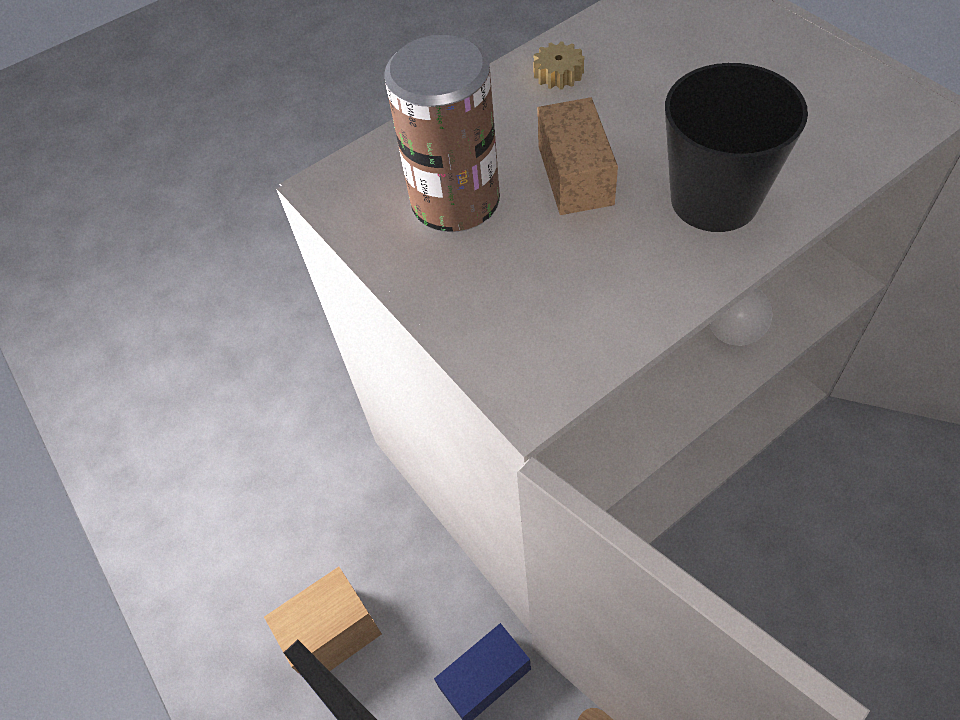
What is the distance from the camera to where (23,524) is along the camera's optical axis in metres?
1.648

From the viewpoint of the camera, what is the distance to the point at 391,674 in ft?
2.785

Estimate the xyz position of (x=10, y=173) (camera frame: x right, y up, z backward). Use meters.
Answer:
(-0.732, 0.291, -1.302)

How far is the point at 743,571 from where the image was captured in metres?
0.879

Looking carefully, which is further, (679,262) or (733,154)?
(679,262)

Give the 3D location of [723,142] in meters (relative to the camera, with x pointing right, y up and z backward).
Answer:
(0.174, 0.155, -0.596)

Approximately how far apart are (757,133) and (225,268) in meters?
0.800

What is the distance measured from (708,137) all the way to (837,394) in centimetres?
49.6

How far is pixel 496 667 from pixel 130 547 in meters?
0.444

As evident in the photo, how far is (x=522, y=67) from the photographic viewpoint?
2.286ft

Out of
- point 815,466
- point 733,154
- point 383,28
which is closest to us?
point 733,154

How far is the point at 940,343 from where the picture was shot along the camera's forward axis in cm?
84.8

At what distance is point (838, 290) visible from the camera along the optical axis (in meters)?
0.801

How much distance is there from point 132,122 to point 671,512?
1.040 m

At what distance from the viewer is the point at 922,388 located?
0.915 metres

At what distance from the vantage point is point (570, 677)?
81.3 cm

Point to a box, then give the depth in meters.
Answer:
[577,156], 0.579 meters

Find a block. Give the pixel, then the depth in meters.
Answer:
[483, 673], 0.801 meters

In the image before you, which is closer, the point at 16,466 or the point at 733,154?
the point at 733,154
